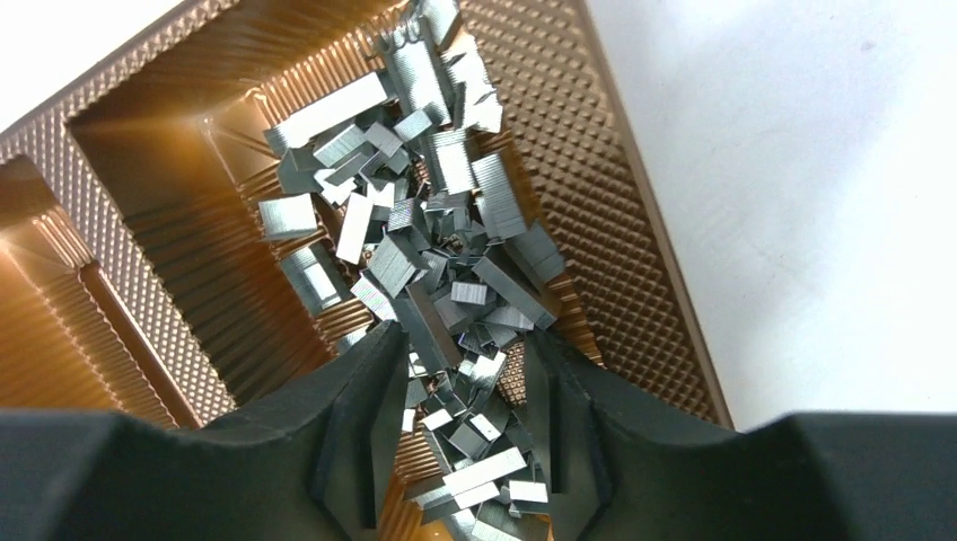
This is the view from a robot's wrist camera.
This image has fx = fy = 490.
From the jaws, how far left or right is the brown two-compartment tray near (157, 327), in cm? Positive means right.
-8.3

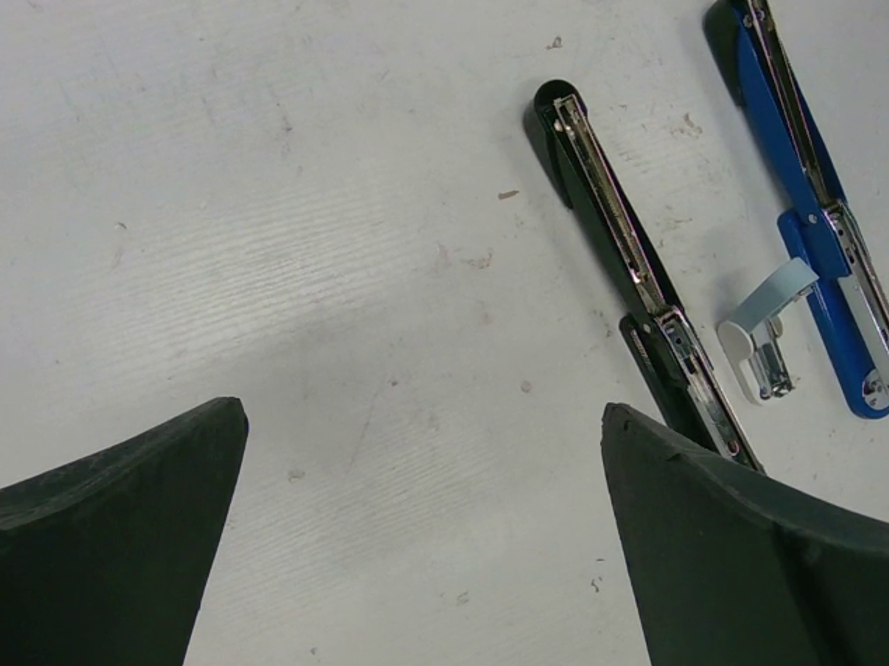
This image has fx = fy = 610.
From the jaws, how far left or right is the blue stapler near (877, 370), in cm? Positive means right.
28.7

